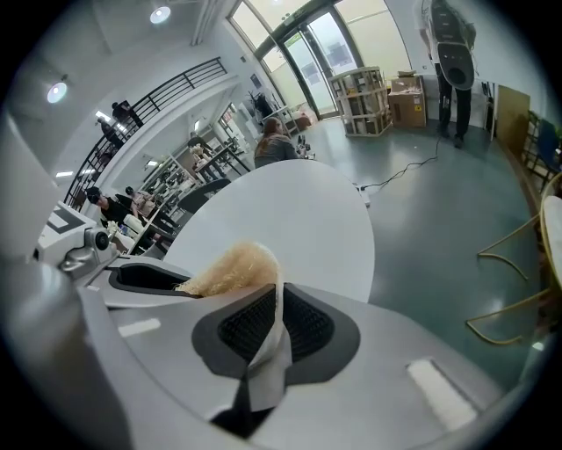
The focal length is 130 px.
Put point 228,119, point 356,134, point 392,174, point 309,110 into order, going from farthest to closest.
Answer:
point 228,119, point 309,110, point 356,134, point 392,174

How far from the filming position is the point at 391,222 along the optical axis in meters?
0.709

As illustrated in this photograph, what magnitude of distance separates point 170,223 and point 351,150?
15.377 feet

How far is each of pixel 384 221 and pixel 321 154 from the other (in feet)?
4.702

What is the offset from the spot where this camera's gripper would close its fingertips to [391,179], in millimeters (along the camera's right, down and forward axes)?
(946, -388, 799)

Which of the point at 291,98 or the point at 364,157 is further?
the point at 291,98

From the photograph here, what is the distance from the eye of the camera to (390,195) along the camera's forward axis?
82.8 cm

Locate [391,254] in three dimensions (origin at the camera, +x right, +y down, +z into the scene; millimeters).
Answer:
(622, 197, 603)

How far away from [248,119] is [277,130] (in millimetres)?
4527

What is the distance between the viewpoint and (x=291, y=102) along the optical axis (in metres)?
3.434

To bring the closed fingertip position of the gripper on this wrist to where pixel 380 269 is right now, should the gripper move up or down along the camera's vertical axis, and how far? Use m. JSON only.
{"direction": "down", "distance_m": 0.217}

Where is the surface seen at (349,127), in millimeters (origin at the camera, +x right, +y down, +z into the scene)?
(1071, -1403, 1662)

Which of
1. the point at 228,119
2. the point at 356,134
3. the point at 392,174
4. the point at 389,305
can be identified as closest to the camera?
the point at 389,305

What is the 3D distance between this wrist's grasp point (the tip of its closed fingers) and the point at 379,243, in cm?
83.4

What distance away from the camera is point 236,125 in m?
4.942

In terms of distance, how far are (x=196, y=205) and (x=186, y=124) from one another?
546.3 cm

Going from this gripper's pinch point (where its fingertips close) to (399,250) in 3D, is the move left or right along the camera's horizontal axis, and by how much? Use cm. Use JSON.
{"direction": "right", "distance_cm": 67.9}

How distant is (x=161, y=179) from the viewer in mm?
3433

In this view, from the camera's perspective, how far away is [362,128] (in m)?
1.513

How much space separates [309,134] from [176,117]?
4025 millimetres

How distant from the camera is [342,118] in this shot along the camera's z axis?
5.383 ft

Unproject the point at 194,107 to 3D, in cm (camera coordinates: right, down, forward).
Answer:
(-282.8, -369.3, 314.5)

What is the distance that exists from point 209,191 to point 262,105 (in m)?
4.253

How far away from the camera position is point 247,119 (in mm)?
4327

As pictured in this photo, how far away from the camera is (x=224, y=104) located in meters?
4.404

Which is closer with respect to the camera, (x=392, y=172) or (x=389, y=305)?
(x=389, y=305)

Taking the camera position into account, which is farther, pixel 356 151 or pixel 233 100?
pixel 233 100
